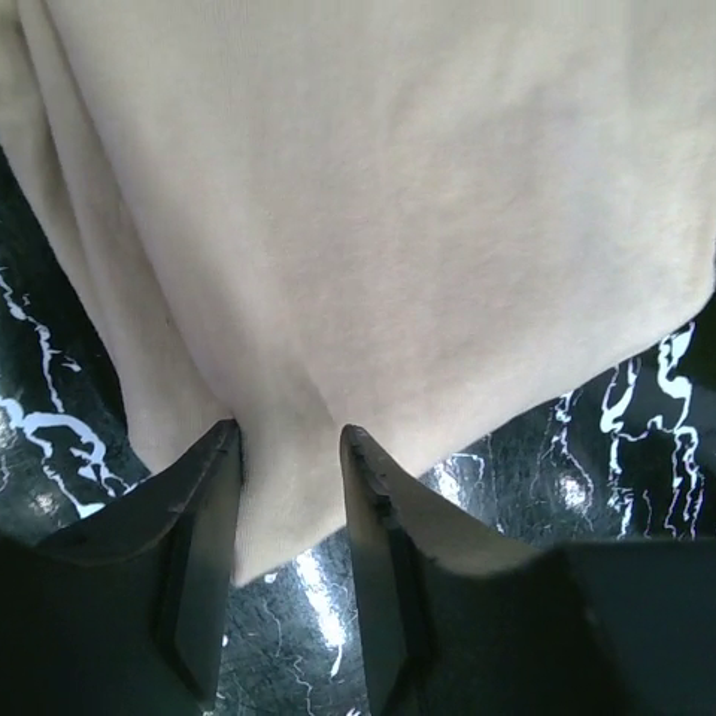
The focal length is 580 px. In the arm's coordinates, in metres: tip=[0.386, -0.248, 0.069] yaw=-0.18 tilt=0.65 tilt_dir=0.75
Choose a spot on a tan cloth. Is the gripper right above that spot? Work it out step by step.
Tan cloth: at (394, 217)
Spot straight below the gripper: (281, 427)
Gap right in the picture ~ 0.039 m
Gap up in the picture ~ 0.052 m
Picture right, in the arm's axes = (cos(yaw), sin(yaw)) = (cos(-0.18), sin(-0.18)) = (0.984, -0.179)
Picture up, in the arm's axes = (-sin(yaw), cos(yaw)) = (0.179, 0.984)
Move = gap right * picture right + gap up * picture up = 0.039 * (0.984, -0.179) + 0.052 * (0.179, 0.984) = (0.048, 0.044) m
Goal = tip + move = (0.386, -0.248) + (0.048, 0.044) = (0.434, -0.204) m
Distance to move = sqrt(0.048**2 + 0.044**2) = 0.065 m
Lined up (within 0.02 m)? 0.065 >= 0.02, so no
